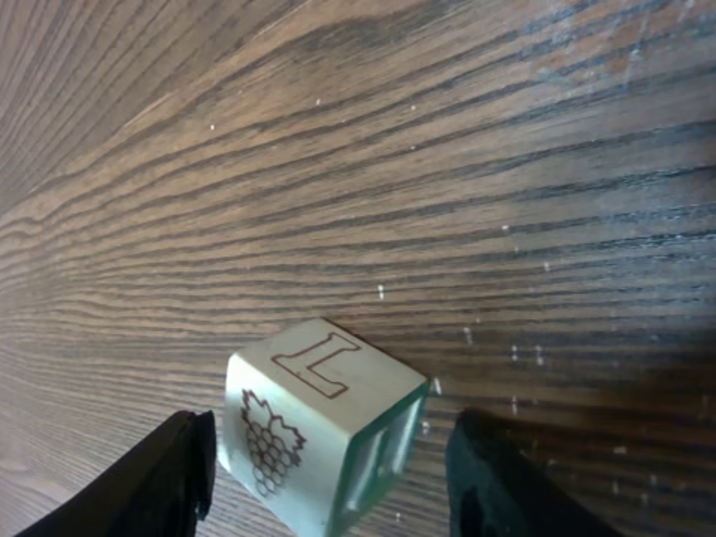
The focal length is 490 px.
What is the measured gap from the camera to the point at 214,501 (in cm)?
16.7

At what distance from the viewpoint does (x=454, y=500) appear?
0.307 ft

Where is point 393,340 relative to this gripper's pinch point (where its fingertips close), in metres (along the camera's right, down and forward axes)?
(0.017, -0.018, 0.012)

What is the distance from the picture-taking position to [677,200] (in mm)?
72

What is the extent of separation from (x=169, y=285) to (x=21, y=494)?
31.2 cm

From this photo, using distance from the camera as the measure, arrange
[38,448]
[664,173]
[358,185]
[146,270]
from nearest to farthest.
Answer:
[664,173], [358,185], [146,270], [38,448]

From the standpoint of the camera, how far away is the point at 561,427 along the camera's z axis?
0.291 feet

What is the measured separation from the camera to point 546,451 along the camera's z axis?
3.60 inches

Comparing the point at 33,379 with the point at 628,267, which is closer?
the point at 628,267

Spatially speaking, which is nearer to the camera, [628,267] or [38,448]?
[628,267]

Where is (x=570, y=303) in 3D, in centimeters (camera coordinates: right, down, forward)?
(3.5, 0.6, 8.4)

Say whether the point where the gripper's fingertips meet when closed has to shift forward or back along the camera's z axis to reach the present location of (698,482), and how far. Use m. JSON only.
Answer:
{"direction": "back", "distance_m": 0.017}

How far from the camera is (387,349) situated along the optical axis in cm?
10.8

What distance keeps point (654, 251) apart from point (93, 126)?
0.173 meters

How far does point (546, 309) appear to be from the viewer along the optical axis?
8.6 centimetres

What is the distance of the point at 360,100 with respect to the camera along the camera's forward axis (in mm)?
99

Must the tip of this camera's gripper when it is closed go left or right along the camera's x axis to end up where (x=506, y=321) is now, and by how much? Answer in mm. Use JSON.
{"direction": "right", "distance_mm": 37}

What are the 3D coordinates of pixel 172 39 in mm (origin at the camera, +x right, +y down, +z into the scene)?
(-52, -64, 131)

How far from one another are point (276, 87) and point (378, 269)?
0.049 meters

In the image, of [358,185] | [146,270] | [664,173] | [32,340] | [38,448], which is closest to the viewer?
[664,173]

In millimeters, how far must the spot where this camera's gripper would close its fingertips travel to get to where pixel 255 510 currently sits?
76

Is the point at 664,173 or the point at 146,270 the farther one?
the point at 146,270

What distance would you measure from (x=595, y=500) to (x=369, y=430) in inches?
1.62

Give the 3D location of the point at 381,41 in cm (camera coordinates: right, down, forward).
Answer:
(0.4, -4.4, 9.4)

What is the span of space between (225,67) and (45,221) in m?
0.144

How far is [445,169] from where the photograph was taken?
92 mm
